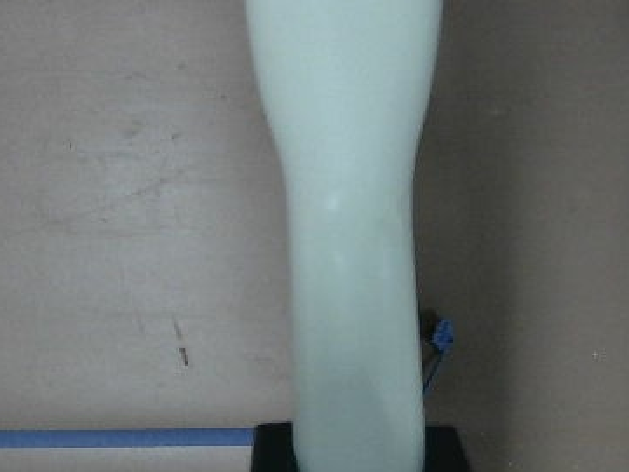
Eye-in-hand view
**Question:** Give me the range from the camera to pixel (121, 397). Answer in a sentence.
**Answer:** The z-distance from the camera to pixel (121, 397) is 0.415 m.

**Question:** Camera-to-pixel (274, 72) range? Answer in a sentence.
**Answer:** In this image, the depth of pixel (274, 72) is roughly 0.146 m.

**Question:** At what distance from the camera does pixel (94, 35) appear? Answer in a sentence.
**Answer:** The depth of pixel (94, 35) is 0.365 m.

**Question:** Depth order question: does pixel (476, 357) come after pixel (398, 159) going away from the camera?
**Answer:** yes

